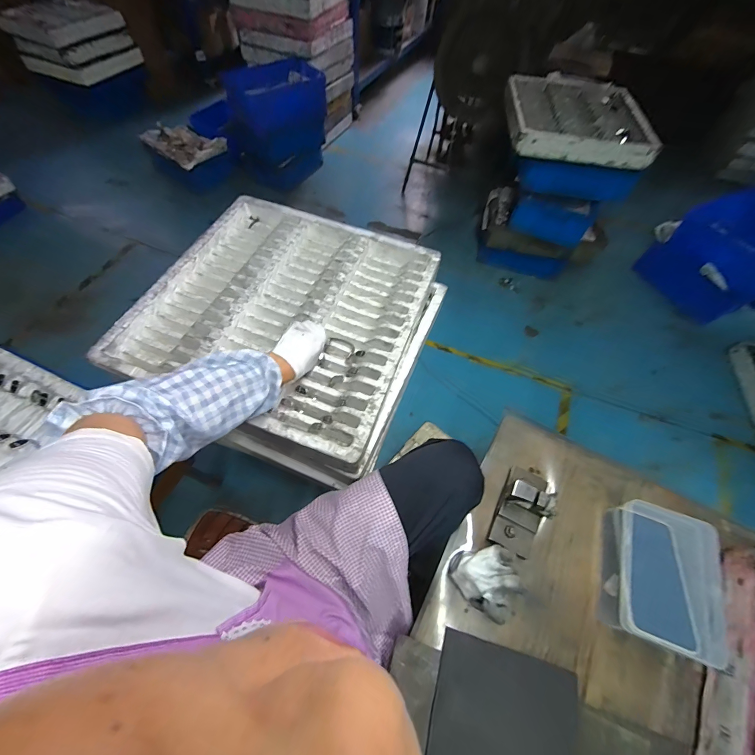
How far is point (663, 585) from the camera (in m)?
0.451
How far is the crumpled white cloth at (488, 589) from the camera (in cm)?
48.4
